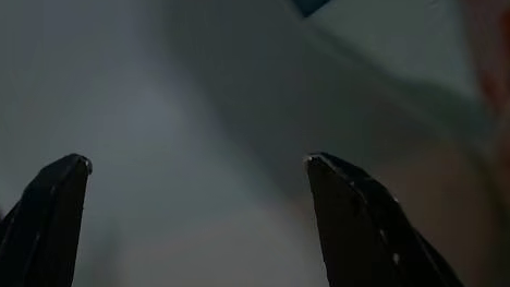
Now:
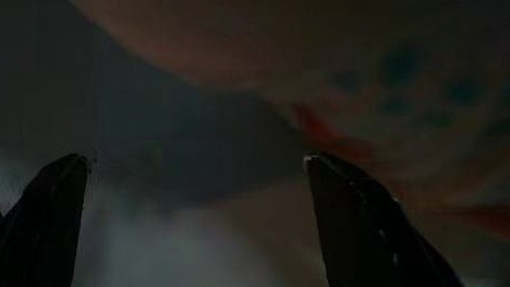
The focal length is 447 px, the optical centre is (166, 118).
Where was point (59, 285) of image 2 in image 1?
on the gripper
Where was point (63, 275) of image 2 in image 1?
on the gripper
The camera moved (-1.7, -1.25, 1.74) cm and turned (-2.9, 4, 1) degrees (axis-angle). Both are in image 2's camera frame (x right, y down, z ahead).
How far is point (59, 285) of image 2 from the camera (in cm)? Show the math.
Same point in image 1: it moves with the camera, so can't triangulate
Estimated depth: about 9.1 cm
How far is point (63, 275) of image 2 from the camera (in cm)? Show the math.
Same point in image 1: it moves with the camera, so can't triangulate
Estimated depth: about 9.6 cm
